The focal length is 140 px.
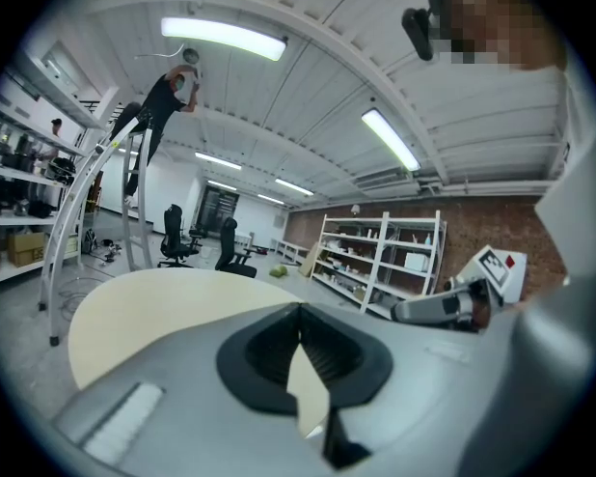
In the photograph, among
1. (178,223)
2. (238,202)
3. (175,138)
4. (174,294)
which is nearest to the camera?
(174,294)

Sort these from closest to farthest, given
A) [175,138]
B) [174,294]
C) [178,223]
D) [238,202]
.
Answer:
1. [174,294]
2. [178,223]
3. [175,138]
4. [238,202]

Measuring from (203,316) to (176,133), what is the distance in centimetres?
396.6

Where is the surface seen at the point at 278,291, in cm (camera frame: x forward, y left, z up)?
(83.3, 11.6, -31.2)

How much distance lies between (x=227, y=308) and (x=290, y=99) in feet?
7.139

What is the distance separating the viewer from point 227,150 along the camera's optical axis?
9.460 ft

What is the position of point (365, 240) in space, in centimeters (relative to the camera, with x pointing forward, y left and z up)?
(275.2, -135.3, -5.4)

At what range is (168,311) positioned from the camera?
35.1 cm

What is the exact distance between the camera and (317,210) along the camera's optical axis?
4811 millimetres

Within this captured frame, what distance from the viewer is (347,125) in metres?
1.605

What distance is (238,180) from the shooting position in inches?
176.01

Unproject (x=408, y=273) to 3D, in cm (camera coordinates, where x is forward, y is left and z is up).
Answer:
(226.2, -200.5, -65.5)

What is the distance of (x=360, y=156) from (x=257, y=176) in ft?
9.315

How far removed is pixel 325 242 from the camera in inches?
161.79

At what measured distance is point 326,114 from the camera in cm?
151.1

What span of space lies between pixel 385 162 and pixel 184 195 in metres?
5.068

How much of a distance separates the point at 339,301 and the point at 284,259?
2.819 m

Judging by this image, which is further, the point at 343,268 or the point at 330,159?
the point at 343,268

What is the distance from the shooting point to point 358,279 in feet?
8.595

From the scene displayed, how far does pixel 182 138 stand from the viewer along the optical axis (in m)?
2.422

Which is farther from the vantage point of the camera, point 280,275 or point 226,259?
point 280,275

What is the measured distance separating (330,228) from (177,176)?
4.840 m

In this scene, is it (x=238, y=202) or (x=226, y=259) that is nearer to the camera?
(x=226, y=259)
